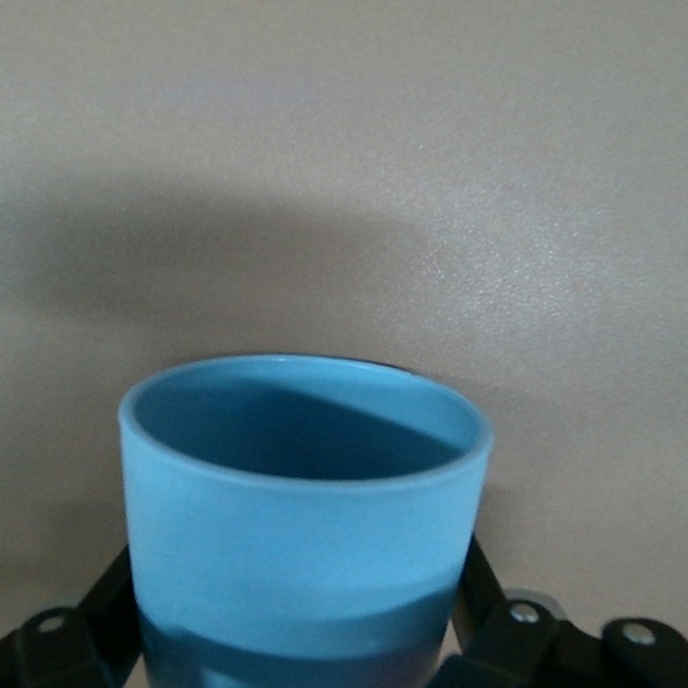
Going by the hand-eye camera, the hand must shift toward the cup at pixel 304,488 up.
